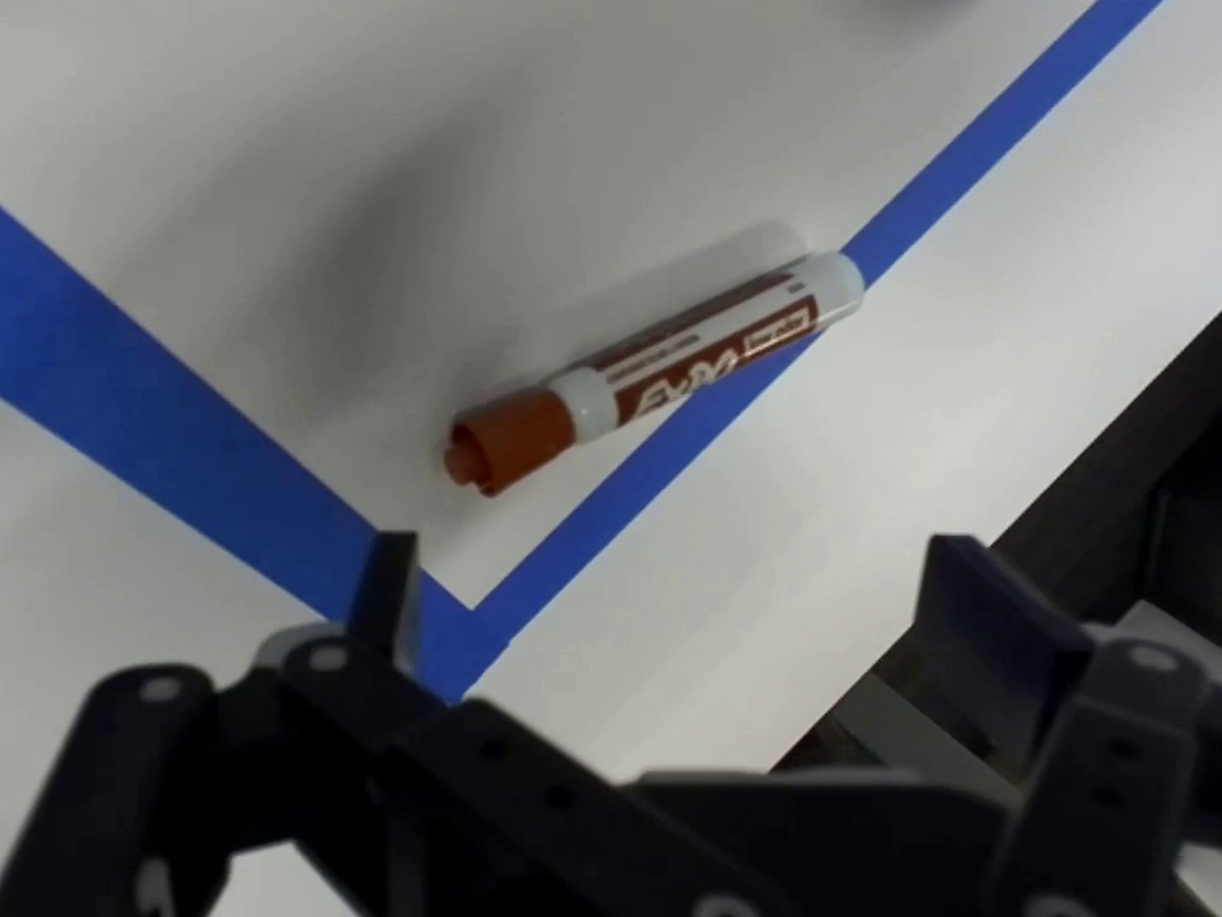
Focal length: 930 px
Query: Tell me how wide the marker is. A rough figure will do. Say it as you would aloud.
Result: Two centimetres
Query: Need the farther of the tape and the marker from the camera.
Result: The marker
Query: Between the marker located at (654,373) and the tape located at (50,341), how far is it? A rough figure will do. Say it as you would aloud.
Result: Thirteen centimetres
